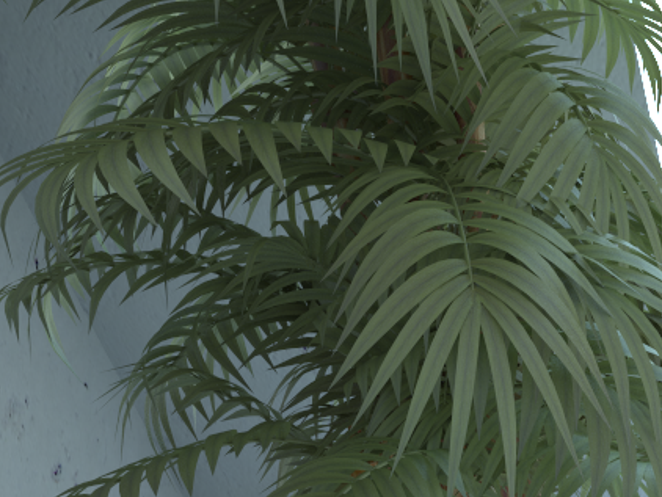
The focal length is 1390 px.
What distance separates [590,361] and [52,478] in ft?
6.24

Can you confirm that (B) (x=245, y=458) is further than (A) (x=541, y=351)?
Yes

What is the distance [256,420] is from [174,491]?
11.2 inches

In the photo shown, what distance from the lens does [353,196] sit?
1180 mm

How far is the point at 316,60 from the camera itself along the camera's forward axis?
125 centimetres

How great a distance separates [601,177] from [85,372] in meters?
1.88

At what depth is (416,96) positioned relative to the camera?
107 centimetres

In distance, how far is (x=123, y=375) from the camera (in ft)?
9.06

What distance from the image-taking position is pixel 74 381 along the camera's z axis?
2620 mm

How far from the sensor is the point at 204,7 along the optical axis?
1.23 metres

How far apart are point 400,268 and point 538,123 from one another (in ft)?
0.64

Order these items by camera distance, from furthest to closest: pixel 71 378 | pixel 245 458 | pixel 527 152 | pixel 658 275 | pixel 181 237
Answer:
pixel 245 458 > pixel 71 378 > pixel 181 237 > pixel 527 152 > pixel 658 275

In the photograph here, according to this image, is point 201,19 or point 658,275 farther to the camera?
point 201,19

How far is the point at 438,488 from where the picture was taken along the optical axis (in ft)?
3.07

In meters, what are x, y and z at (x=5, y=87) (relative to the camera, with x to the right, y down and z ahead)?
(-0.54, -0.27, 2.40)

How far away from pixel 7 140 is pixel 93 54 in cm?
26

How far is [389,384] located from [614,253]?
28 centimetres

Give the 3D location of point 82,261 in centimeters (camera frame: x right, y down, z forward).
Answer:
(-23, 1, 131)

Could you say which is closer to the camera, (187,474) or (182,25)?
(187,474)

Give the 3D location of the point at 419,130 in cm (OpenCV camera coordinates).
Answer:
(7, -10, 116)

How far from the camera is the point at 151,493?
2825 mm

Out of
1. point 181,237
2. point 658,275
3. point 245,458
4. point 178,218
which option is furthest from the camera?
point 245,458

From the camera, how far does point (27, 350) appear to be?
2494mm
